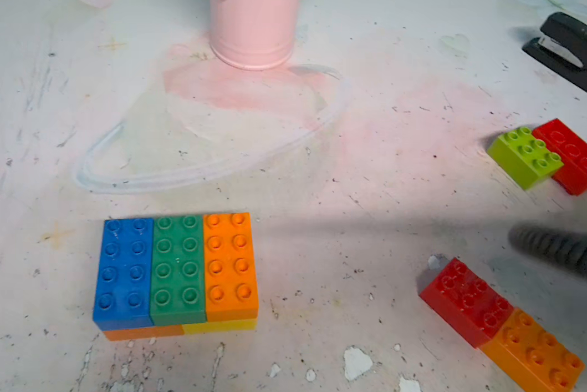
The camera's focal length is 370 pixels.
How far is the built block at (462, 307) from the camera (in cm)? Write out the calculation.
True span ≈ 3.6 cm
Edge pixels: (448, 323), (485, 283)
Span in the image = √((485 - 448)² + (323 - 283)²) = 54 px
Depth = focal length · true span / span in the image = 370 · 3.6 / 54 = 24.7 cm
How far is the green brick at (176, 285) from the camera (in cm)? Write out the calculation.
True span ≈ 6.4 cm
Edge pixels: (175, 217), (177, 325)
Span in the image = √((177 - 175)² + (325 - 217)²) = 108 px
Depth = focal length · true span / span in the image = 370 · 6.4 / 108 = 21.9 cm
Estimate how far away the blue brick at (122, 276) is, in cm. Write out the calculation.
True span ≈ 6.4 cm
Edge pixels: (122, 329), (123, 220)
Span in the image = √((123 - 122)² + (329 - 220)²) = 109 px
Depth = focal length · true span / span in the image = 370 · 6.4 / 109 = 21.7 cm
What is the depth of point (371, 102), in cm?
37.1
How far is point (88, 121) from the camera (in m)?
0.34
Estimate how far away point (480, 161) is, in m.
0.34
